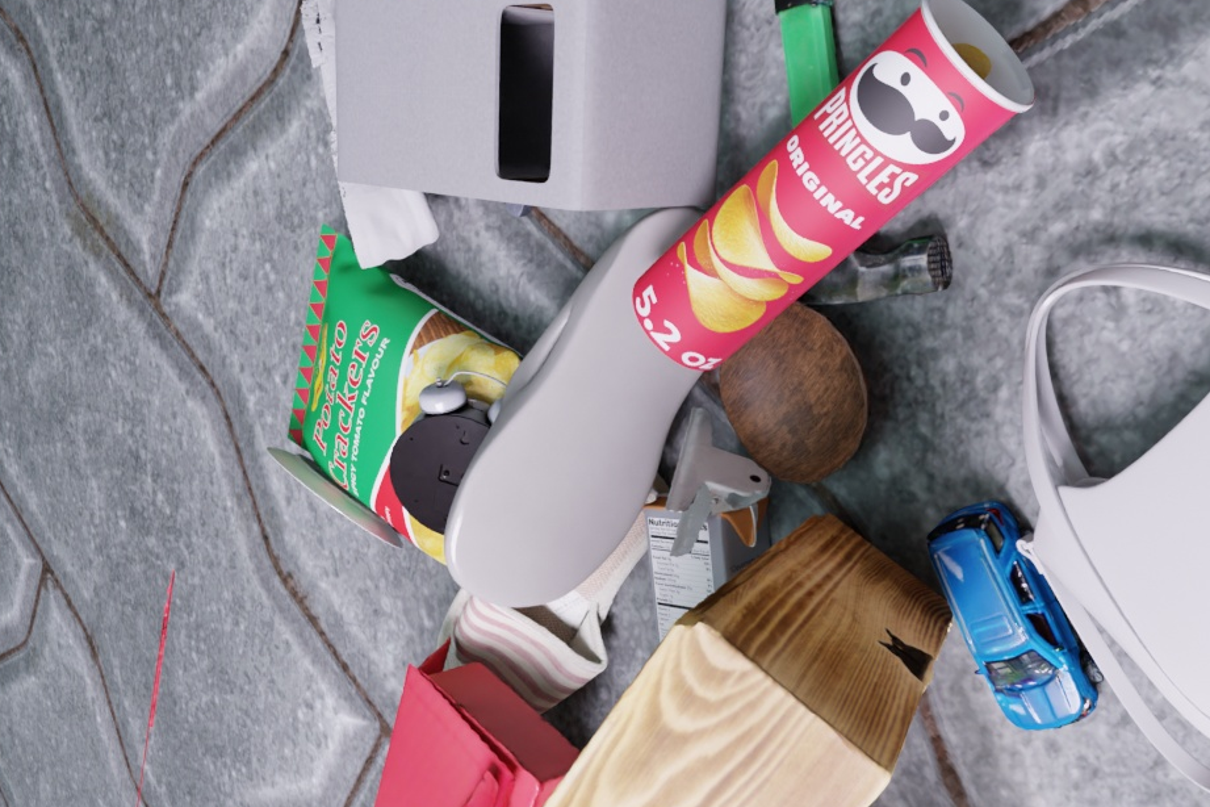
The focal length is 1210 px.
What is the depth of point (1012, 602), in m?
0.601
